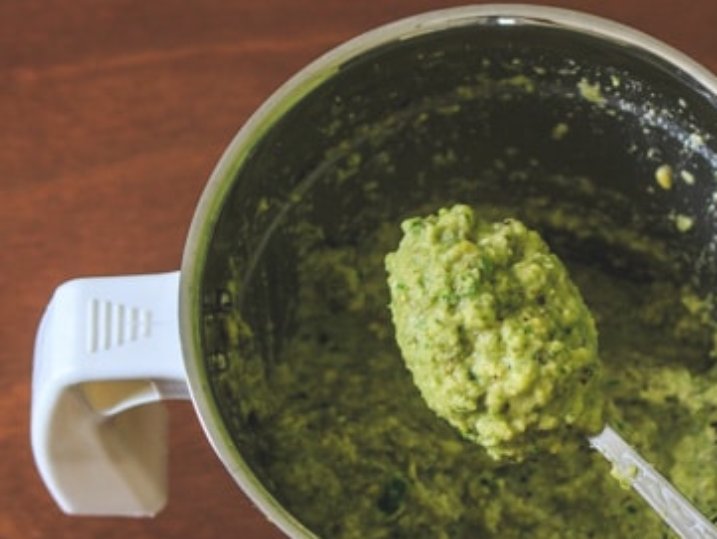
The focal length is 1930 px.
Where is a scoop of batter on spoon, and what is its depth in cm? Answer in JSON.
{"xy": [495, 333], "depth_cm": 43.7}
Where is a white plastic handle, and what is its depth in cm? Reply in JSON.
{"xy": [108, 392], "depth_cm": 44.2}
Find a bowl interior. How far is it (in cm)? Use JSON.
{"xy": [535, 166], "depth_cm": 49.7}
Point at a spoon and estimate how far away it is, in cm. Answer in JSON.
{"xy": [706, 536], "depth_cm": 41.6}
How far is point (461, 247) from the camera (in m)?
0.440
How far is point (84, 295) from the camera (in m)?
0.420
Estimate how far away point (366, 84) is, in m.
0.461
